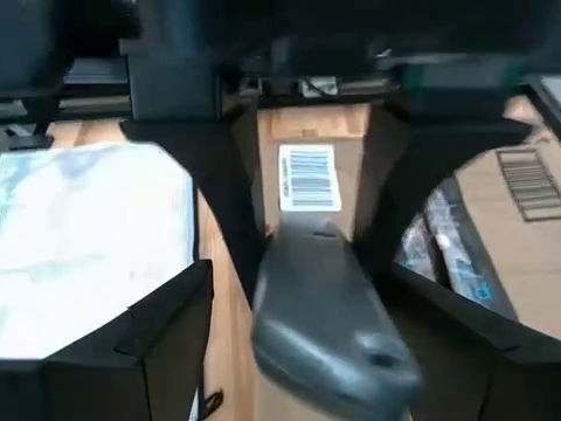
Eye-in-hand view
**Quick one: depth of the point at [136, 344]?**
5.9cm.

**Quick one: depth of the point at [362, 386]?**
6.6cm.

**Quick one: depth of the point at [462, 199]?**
33.2cm.

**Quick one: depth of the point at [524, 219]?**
31.8cm.

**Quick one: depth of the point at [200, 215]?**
46.1cm.

